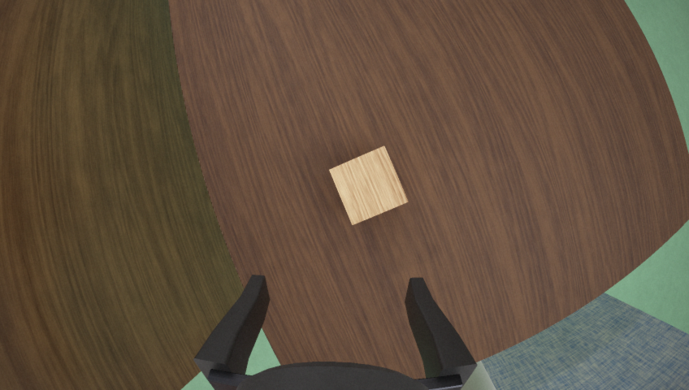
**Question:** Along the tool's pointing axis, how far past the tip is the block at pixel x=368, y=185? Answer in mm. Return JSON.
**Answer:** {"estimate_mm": 107}

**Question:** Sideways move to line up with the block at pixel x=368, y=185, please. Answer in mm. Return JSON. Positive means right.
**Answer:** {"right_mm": 23}

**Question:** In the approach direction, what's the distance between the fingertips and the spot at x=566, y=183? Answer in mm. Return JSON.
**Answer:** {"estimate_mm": 127}

